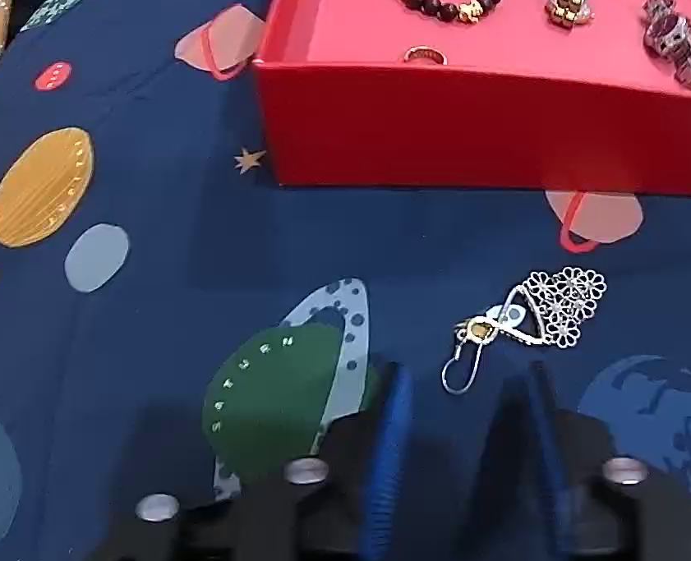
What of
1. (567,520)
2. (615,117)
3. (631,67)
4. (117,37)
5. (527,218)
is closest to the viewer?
(567,520)

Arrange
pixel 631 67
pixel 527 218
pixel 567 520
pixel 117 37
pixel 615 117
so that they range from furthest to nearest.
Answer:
1. pixel 117 37
2. pixel 631 67
3. pixel 527 218
4. pixel 615 117
5. pixel 567 520

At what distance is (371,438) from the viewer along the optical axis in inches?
3.59

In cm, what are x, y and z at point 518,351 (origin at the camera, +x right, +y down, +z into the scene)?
(4.6, 2.0, 13.1)

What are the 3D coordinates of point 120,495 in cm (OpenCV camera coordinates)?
(-6.4, 5.7, 11.9)

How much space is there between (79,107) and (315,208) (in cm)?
12.1

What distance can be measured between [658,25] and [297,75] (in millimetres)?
189

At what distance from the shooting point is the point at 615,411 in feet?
0.396

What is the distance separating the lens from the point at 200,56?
0.192 meters

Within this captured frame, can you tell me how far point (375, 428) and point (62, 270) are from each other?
11.8cm

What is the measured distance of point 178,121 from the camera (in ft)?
0.574

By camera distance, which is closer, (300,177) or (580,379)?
(580,379)

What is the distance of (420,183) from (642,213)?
0.076 meters

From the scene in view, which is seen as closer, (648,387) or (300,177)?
(648,387)

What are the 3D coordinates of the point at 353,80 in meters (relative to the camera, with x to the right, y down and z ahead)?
(0.001, -0.048, 0.115)

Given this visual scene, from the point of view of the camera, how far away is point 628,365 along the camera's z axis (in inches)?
4.96

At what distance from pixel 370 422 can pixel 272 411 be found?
0.131 feet

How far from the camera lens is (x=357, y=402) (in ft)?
0.419

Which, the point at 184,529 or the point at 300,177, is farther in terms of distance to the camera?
the point at 300,177

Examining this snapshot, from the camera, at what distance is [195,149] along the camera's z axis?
16.8cm

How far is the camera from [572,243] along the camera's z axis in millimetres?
143

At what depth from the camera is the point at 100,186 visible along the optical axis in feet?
0.538

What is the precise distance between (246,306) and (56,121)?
12.8cm
